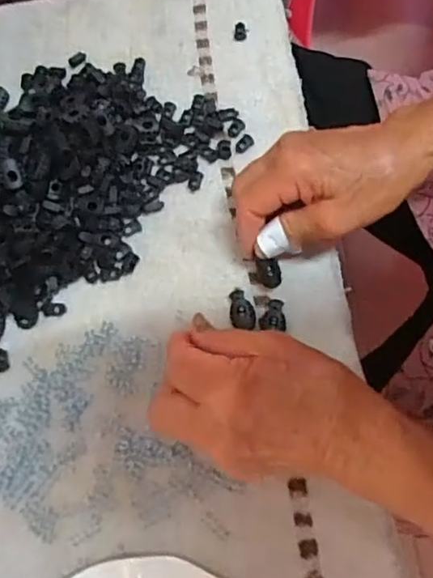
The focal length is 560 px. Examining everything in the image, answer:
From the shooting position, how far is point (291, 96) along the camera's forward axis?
430 mm

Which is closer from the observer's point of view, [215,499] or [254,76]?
[215,499]

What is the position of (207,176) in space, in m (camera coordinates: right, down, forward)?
(-0.007, -0.088, 0.424)

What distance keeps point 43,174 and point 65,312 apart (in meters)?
0.10

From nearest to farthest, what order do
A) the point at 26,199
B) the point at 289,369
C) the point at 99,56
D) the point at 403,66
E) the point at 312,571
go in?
the point at 289,369
the point at 312,571
the point at 26,199
the point at 99,56
the point at 403,66

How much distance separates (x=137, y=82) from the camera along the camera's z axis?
0.45 metres

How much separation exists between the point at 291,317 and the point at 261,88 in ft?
0.60

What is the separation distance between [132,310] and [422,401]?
0.835ft

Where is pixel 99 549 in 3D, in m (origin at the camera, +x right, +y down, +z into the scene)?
(-0.069, 0.151, 0.380)

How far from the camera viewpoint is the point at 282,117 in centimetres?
42.5

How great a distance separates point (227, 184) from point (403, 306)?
42.9cm

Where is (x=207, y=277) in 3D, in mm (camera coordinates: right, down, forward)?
(-6, -11, 409)

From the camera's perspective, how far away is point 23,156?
0.40m

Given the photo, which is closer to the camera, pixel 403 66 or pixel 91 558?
pixel 91 558

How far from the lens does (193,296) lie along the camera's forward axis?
1.332ft

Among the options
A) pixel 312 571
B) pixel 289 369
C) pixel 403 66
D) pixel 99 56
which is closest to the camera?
pixel 289 369

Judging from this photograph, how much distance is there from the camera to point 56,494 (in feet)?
1.28

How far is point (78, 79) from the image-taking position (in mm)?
446

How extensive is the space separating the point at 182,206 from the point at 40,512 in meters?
0.22

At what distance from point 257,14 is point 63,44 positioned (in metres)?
0.17

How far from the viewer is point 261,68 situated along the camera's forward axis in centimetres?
43.7

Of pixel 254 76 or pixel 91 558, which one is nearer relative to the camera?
pixel 91 558

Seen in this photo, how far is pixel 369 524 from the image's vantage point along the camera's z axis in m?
0.36
